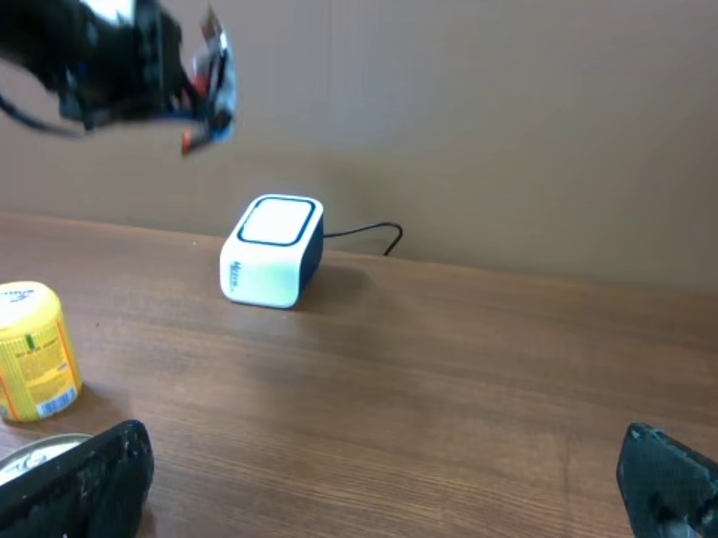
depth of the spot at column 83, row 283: 0.575 metres
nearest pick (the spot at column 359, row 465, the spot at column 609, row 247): the spot at column 359, row 465
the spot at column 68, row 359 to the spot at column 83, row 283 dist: 0.227 metres
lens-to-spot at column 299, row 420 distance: 0.372 metres
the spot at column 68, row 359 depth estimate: 0.378 metres
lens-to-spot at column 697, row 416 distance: 0.375 metres
